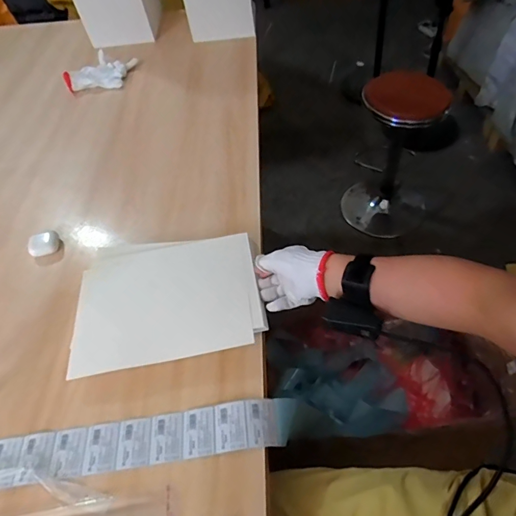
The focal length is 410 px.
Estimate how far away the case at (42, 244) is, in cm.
73.7
